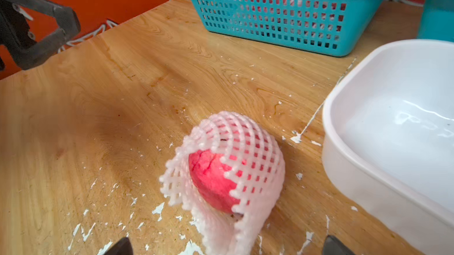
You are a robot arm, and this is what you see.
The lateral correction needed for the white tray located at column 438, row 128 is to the right.
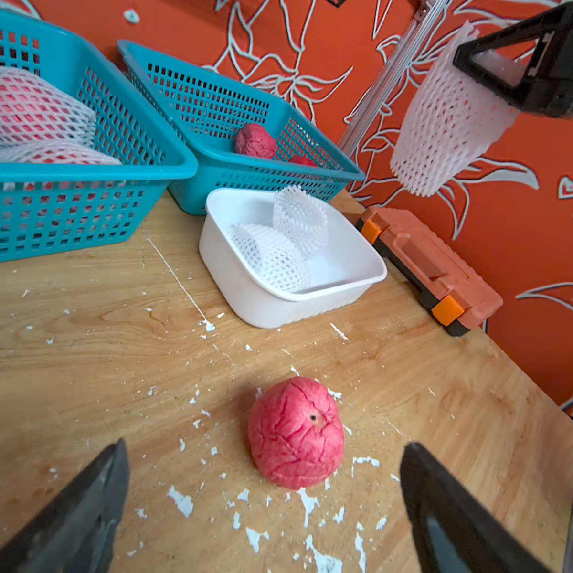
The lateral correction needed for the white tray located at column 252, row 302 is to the left.
